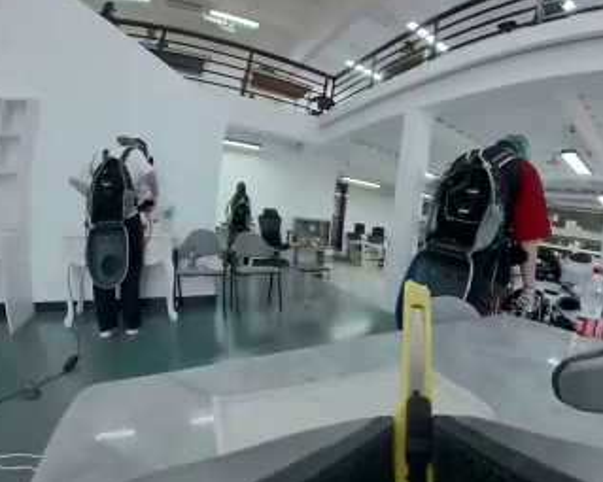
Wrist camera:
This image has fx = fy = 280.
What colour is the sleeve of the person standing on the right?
The sleeve is red.
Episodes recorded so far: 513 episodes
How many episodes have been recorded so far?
513 episodes have been recorded so far.
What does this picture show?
It shows a large white-walled room seen from above a pale tabletop, with people wearing bulky backpacks, some chairs, and a railed upper level.
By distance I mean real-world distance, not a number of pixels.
Distance, pixel 216,157 to pixel 475,127?
about 3.31m
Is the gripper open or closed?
The gripper is closed around a long, thin object.
If you stretched a string from the point at 292,413 straight to pixel 222,318, how long would it be?
about 2.65m
